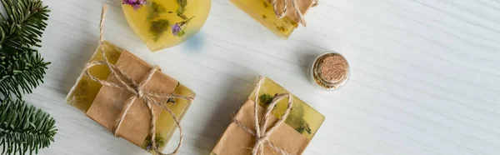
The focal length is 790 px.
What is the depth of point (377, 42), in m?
0.619
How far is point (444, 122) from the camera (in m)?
0.626
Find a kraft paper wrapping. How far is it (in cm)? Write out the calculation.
Pixel: (120, 97)
Edge pixels: (112, 130), (149, 65)
Span in pixels = sqrt((149 - 112)^2 + (130 - 65)^2) = 75 px
Actual span ≈ 5.5 cm
Depth = focal length * actual span / span in pixels = 790 * 5.5 / 75 = 57.9 cm
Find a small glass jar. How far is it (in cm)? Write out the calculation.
Pixel: (329, 71)
Edge pixels: (309, 76), (348, 67)
Span in pixels = sqrt((348 - 309)^2 + (76 - 67)^2) = 40 px
Actual span ≈ 3.0 cm
Depth = focal length * actual span / span in pixels = 790 * 3.0 / 40 = 59.2 cm
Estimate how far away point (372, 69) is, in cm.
61.9
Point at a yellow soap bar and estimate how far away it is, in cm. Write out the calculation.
Pixel: (297, 112)
Edge pixels: (261, 87), (318, 128)
Span in pixels = sqrt((318 - 261)^2 + (128 - 87)^2) = 70 px
Actual span ≈ 5.3 cm
Depth = focal length * actual span / span in pixels = 790 * 5.3 / 70 = 59.8 cm
